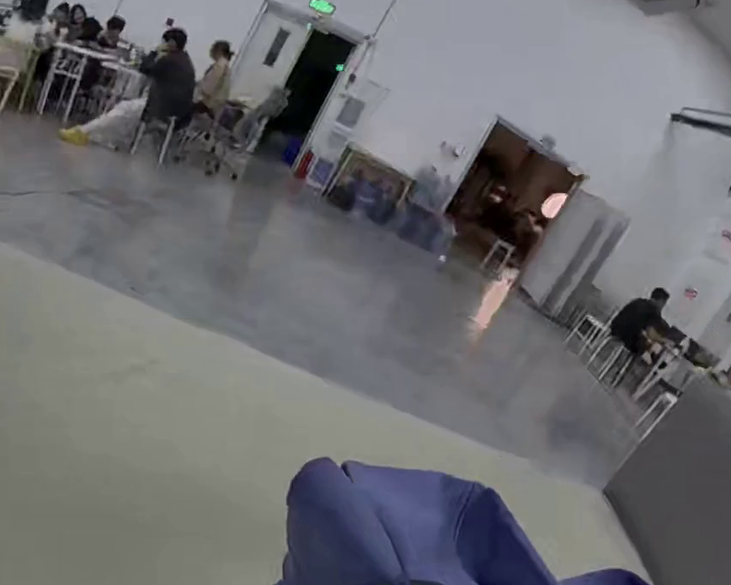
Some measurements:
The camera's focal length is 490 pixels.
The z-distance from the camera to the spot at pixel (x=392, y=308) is 3.75 metres.
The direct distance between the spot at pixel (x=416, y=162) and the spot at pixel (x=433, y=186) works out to 0.53 metres.
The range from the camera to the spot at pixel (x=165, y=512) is 0.64 metres.
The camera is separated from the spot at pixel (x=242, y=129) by 4.55 metres.
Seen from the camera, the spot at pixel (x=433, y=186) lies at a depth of 6.37 metres.
